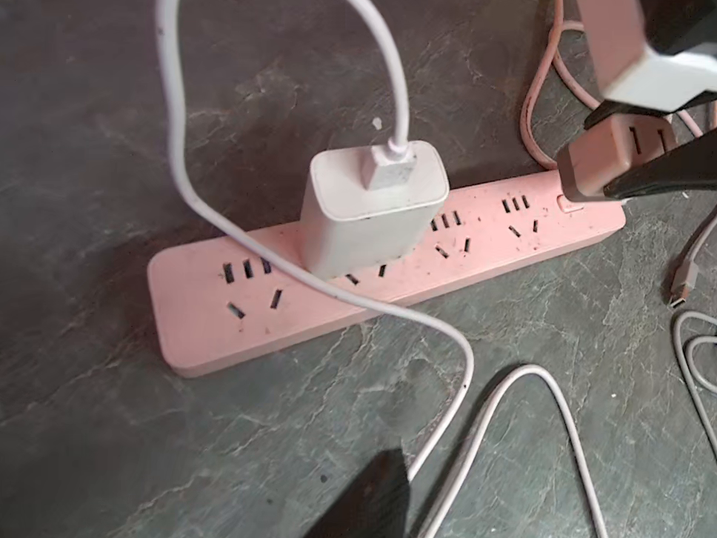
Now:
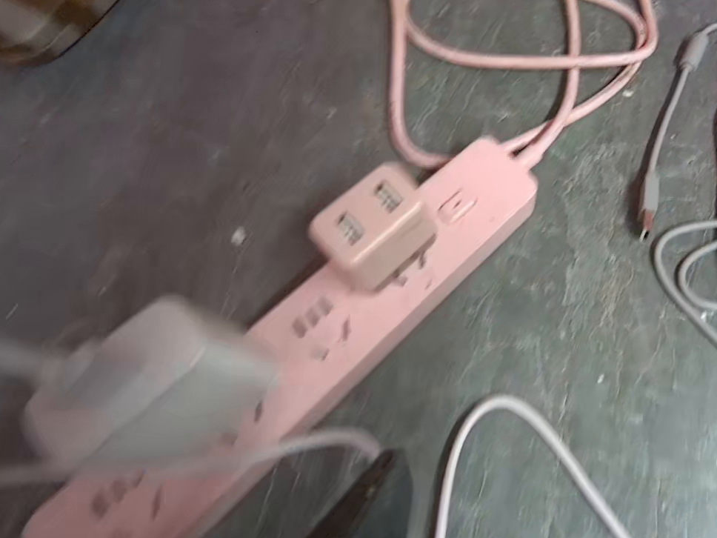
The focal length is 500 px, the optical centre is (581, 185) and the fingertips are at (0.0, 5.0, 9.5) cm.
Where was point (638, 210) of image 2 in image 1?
[673, 283]
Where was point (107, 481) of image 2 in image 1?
[240, 256]
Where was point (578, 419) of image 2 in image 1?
[590, 418]
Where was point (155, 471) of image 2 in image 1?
[289, 271]
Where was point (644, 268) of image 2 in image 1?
[665, 329]
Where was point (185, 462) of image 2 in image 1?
[319, 277]
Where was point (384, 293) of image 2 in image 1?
[503, 234]
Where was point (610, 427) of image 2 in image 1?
[610, 437]
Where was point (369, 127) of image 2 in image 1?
[502, 104]
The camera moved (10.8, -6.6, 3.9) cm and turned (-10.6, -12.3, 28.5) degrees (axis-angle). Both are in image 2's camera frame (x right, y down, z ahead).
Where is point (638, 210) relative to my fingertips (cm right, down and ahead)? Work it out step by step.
In image 1: (673, 283)
Lens distortion: small
Corrected for the turn = (673, 283) rotated by (10.6, 12.3, -28.5) degrees = (800, 110)
Disparity in x = 800 - 638 = 162 px
Pixels from centre = 800 - 581 = 219 px
Depth = (focal length * move right - pixels from centre * move ahead) / disparity = (500 * 10.8 - 219 * 3.9) / 162 = (5400 - 854.1) / 162 = 4545.9 / 162 = 28.1 cm
Right of the camera = (x - centre x) * depth / focal length = (638 - 581) * 28.1 / 500 = 3.2 cm
Down from the camera = (y - centre y) * depth / focal length = (210 - 185) * 28.1 / 500 = 1.4 cm
Offset = (right, down, depth) - fingertips = (3.2, 1.4, 28.1) - (0.0, 5.0, 9.5) = (3.2, -3.6, 18.6) cm
If I closed now, would that point be between the fingertips? no
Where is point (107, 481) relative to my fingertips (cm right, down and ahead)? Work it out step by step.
In image 1: (240, 256)
Lens distortion: small
Corrected for the turn = (240, 256) rotated by (10.6, 12.3, -28.5) degrees = (426, 274)
Disparity in x = 426 - 107 = 319 px
Pixels from centre = 426 - 581 = -155 px
Depth = (focal length * move right - pixels from centre * move ahead) / disparity = (500 * 10.8 - (-155) * 3.9) / 319 = (5400 - (-604.5)) / 319 = 6004.5 / 319 = 18.8 cm
Right of the camera: about -17.9 cm
Down from the camera: about 10.4 cm
Offset = (right, down, depth) - fingertips = (-17.9, 10.4, 18.8) - (0.0, 5.0, 9.5) = (-17.9, 5.4, 9.3) cm
If I closed now, would that point be between the fingertips? no
